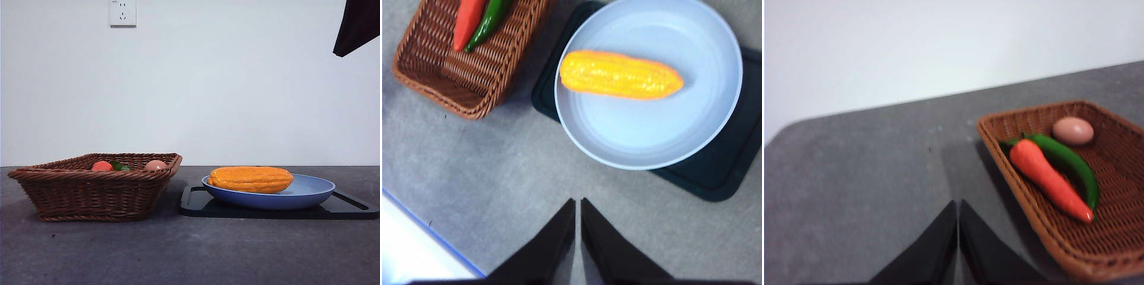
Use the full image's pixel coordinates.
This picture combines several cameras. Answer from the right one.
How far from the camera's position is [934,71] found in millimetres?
708

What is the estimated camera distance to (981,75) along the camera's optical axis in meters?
0.738

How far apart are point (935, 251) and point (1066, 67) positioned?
2.643 ft

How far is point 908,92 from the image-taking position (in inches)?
28.44

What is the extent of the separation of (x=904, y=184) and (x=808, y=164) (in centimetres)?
21.6

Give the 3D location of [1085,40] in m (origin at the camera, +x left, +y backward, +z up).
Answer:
(-0.350, -0.748, 0.282)

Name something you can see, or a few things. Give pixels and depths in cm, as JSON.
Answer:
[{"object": "green pepper", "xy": [1073, 166], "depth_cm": 34.1}, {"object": "basket", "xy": [1025, 202], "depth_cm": 25.7}, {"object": "orange-red carrot", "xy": [1049, 178], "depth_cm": 31.8}]

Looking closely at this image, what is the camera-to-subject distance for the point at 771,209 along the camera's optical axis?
39.7 cm

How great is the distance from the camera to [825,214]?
0.374 meters

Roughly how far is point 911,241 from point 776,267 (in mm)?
154

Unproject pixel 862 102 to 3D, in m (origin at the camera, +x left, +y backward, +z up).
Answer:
(0.251, -0.711, 0.107)

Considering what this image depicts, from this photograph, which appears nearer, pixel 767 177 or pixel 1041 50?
pixel 767 177

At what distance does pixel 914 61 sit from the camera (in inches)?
27.04

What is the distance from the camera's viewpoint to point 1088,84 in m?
0.683

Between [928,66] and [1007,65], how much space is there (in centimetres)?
21.6

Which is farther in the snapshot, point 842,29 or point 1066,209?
point 842,29

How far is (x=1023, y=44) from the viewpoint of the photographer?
2.358 ft

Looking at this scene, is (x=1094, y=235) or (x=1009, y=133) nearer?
(x=1094, y=235)
